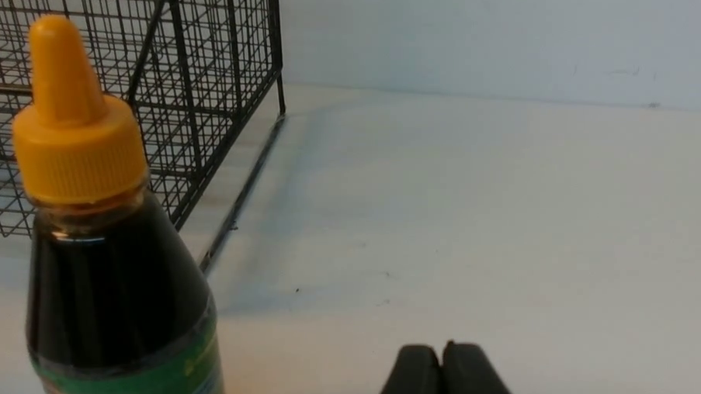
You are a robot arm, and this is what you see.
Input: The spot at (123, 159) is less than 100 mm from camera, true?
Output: No
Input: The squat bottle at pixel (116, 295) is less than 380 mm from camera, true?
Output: Yes
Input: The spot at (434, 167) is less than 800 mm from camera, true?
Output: Yes
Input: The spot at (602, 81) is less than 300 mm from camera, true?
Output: No
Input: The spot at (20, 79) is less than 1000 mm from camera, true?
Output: Yes
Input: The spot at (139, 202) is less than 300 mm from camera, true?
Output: Yes
